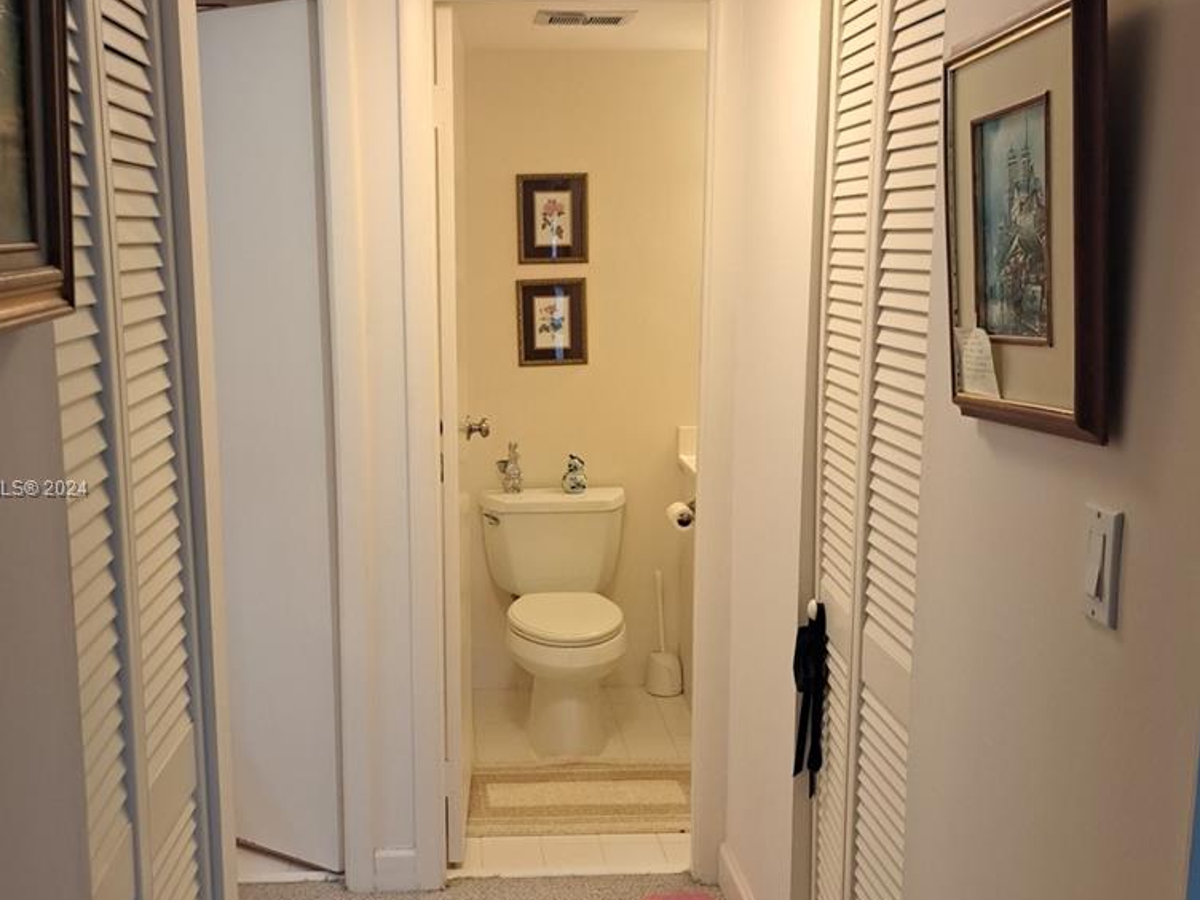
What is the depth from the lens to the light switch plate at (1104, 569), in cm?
132.1
